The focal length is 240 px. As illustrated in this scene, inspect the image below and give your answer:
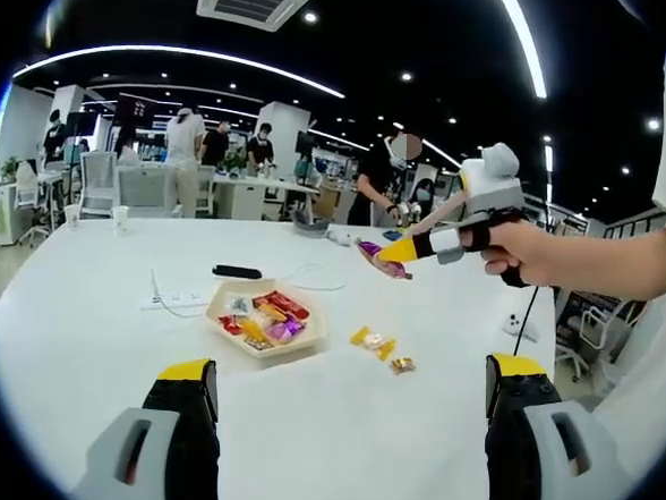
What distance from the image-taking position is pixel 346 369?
337 mm

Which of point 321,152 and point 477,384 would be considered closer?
point 477,384

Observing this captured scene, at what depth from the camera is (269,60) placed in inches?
123.02

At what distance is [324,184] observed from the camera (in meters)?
4.858

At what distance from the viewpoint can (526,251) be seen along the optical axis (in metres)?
0.191

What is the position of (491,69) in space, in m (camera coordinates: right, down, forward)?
(2.057, -2.416, 1.970)

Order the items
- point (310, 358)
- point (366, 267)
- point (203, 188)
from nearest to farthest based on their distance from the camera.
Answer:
point (310, 358)
point (366, 267)
point (203, 188)

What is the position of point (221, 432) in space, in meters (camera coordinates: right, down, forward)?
(-0.125, 0.198, 0.184)

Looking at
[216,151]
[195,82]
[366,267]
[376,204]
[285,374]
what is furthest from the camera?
[195,82]

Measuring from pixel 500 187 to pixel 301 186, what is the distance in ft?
12.073

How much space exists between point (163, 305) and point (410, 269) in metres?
0.797

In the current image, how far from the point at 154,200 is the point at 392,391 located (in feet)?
5.713

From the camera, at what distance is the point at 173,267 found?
1.592 feet

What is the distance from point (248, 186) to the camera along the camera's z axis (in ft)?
8.645

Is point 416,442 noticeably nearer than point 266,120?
Yes

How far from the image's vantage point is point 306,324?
0.411 metres

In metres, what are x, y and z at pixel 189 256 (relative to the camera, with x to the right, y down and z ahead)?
(-0.383, 0.018, 0.559)

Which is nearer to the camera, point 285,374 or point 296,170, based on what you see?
point 285,374

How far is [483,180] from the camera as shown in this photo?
214 millimetres

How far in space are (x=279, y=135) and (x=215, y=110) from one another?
2.115 m

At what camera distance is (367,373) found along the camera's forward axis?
13.10 inches

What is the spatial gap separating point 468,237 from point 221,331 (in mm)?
349

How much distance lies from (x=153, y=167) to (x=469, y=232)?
1707mm
